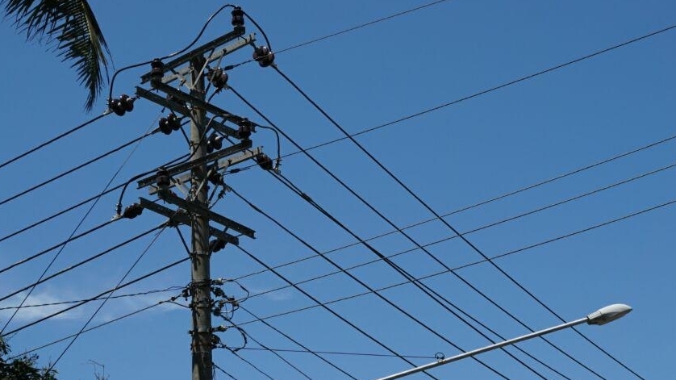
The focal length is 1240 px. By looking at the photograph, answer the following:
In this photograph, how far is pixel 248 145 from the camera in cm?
1697

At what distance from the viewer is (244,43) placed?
17354 millimetres

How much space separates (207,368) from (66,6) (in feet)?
21.6

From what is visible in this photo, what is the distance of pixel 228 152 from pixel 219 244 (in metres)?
1.25

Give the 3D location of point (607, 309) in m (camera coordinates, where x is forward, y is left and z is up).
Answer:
(18.14, -3.95, -1.75)

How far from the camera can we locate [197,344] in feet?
52.5

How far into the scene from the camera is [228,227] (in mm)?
16925

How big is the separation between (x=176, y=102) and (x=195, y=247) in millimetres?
2075

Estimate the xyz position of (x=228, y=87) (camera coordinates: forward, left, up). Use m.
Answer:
(17.69, 1.55, 1.46)

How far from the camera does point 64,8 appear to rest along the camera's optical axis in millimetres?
19156

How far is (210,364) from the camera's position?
1588 centimetres

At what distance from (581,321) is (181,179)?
20.4 feet

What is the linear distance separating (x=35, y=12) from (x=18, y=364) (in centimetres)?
635

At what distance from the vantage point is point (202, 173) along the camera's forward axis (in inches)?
667

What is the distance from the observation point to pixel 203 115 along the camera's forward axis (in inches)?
679

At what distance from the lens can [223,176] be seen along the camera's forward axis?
17.2 m

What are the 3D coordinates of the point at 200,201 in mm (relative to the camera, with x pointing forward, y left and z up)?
(16803, 1851, -151)
